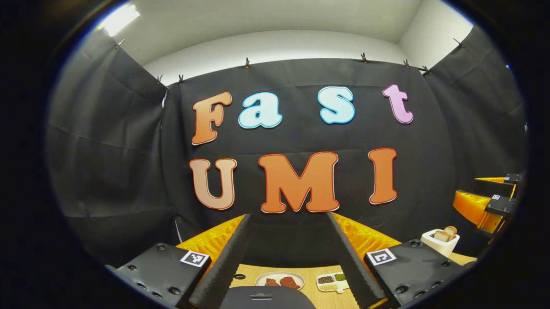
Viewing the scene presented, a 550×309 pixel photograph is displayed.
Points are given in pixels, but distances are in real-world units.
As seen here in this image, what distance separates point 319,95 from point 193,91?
2.755ft

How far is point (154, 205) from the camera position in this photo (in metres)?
0.722

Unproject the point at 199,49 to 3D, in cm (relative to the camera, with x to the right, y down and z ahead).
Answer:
(-96.8, -145.1, 142.2)

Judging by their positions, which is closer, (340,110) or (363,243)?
(363,243)

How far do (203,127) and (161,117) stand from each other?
0.420 meters

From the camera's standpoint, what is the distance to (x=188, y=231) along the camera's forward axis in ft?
2.785

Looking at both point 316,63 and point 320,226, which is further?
point 316,63

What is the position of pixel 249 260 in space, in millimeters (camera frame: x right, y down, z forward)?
(-150, 648, 685)

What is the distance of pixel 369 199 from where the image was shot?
1.869 feet

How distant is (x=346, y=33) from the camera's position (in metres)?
1.366

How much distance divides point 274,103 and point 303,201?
551 millimetres

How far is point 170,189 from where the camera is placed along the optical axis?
0.868 metres

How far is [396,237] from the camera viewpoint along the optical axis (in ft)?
1.529

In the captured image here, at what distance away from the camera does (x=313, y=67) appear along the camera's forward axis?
768mm

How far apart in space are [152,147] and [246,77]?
2.555 ft

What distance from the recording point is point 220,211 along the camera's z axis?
76.0 cm
